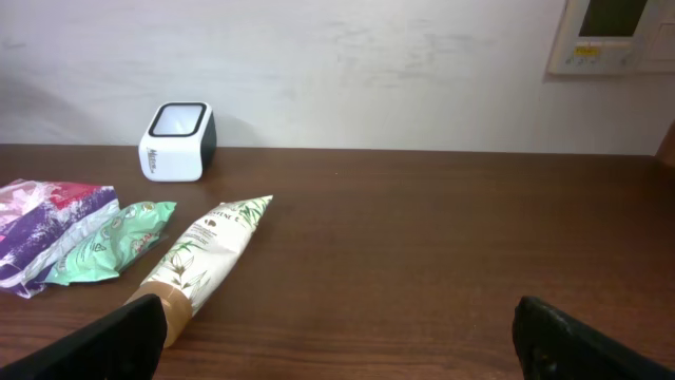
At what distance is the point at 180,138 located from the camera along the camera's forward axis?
1.633 ft

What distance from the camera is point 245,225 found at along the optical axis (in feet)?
1.228

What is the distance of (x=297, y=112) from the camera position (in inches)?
23.89

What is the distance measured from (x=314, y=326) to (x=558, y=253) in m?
0.286

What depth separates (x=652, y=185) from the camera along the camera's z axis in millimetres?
527

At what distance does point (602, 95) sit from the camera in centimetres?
58.3

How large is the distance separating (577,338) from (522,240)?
0.376 metres

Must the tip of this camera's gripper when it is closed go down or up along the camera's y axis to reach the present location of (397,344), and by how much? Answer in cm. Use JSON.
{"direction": "down", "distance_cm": 9.3}

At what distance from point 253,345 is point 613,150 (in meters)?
0.713

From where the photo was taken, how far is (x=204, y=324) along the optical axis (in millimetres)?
296

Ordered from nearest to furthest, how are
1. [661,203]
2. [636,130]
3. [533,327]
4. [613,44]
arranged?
[533,327], [661,203], [613,44], [636,130]

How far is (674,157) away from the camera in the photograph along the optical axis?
59.7 cm

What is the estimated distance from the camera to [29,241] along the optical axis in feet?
1.001

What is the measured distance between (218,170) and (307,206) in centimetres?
18.3

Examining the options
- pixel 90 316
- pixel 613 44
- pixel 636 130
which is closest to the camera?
pixel 90 316

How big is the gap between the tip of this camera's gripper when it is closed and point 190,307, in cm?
21.9

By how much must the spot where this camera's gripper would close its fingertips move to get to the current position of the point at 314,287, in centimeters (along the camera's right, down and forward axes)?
(-1.9, 6.2, 24.0)

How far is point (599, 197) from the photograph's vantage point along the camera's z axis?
0.492m

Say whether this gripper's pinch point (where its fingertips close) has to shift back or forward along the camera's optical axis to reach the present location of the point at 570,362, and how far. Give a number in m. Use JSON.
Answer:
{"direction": "back", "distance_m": 0.023}

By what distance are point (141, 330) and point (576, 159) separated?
2.347ft

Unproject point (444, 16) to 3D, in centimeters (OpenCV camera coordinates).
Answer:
(17.1, -26.7, 52.8)

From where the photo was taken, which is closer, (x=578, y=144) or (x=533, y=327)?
(x=533, y=327)

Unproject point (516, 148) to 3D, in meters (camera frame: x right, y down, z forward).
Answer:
(0.338, -0.075, 0.633)

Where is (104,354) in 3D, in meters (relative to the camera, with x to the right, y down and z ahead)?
(-0.049, 0.035, 0.072)

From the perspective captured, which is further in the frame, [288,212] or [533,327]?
[288,212]

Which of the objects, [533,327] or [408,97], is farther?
[408,97]

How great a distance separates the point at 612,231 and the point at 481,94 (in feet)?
0.940
